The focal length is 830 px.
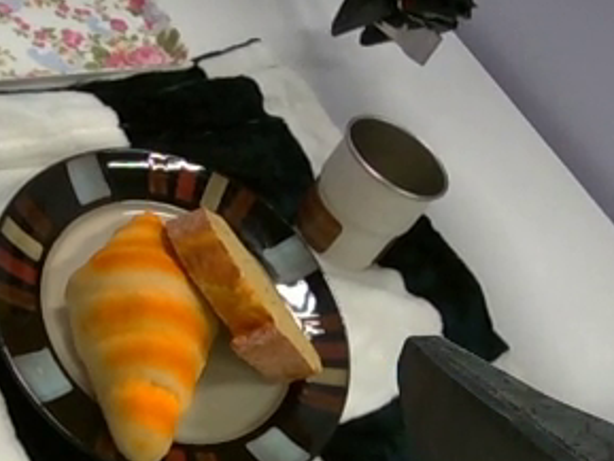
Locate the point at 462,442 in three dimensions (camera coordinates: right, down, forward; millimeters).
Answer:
(22, 31, 125)

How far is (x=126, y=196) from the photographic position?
0.498 metres

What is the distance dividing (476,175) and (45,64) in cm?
39.7

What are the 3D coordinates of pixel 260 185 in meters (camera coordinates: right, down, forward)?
(-0.034, -0.031, 0.580)

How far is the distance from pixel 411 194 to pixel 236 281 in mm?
159

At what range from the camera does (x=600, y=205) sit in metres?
0.882

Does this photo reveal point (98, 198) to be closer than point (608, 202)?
Yes

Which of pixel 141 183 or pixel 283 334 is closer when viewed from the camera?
pixel 283 334

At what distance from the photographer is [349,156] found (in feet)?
1.753

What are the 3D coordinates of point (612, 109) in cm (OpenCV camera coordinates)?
(29.2, -11.6, 85.9)

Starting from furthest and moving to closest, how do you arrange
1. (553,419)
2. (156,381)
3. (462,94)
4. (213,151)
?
(462,94)
(213,151)
(156,381)
(553,419)

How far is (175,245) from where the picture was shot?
1.422 ft

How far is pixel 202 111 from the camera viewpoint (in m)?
0.589

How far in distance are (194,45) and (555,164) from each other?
1.301 feet

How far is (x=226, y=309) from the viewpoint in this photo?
42.4 centimetres

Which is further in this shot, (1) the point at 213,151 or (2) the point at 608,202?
(2) the point at 608,202

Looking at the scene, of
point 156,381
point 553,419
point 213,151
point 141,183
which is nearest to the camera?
point 553,419

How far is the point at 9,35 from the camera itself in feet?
1.824

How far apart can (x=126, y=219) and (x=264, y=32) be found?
295 mm

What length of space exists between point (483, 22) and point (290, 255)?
0.496m

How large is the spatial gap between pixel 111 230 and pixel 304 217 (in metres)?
0.145

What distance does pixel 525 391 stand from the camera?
0.379 ft

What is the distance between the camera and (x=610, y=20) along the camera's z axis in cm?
84.5
